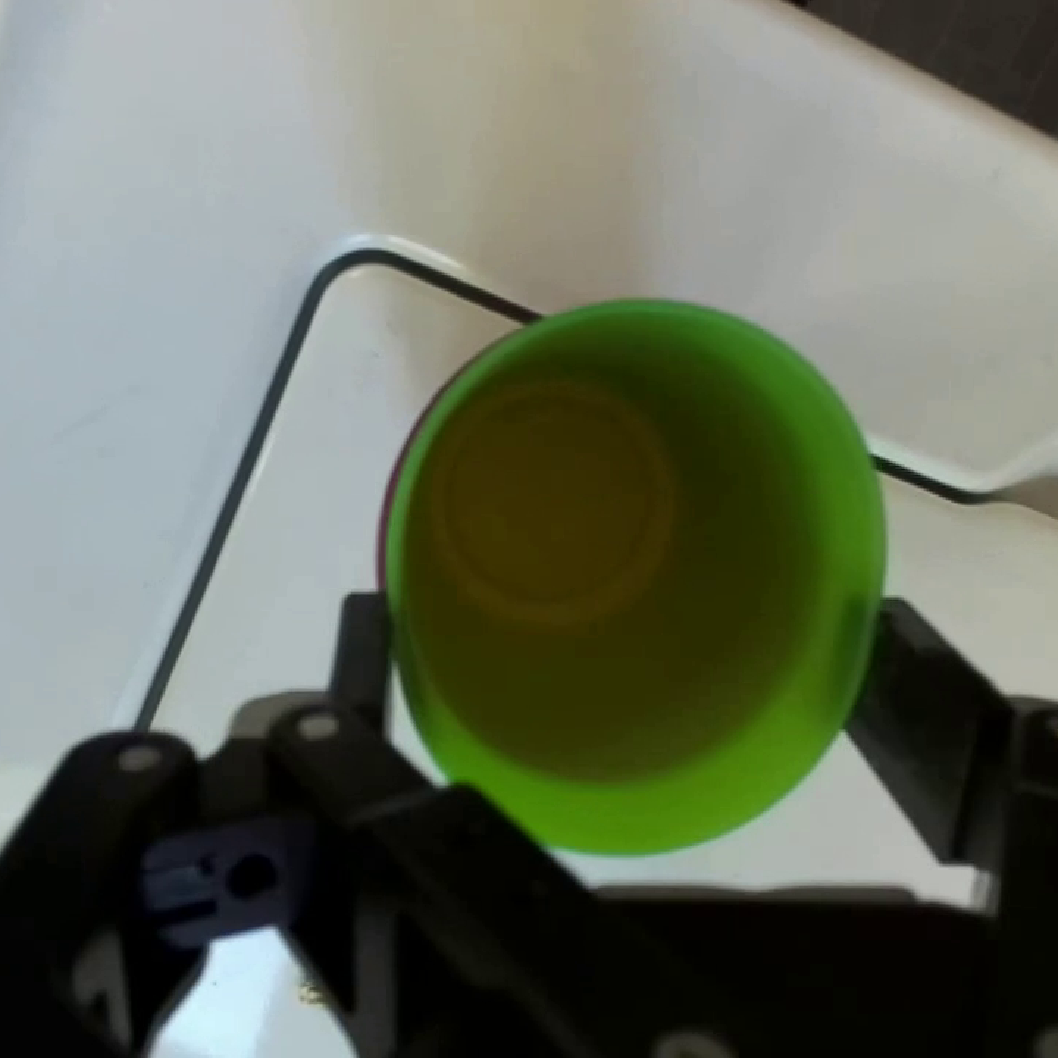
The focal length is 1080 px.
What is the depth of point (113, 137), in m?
0.238
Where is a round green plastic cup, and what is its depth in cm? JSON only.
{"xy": [635, 541], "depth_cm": 24.6}
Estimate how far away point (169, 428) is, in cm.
26.0
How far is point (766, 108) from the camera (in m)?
0.244
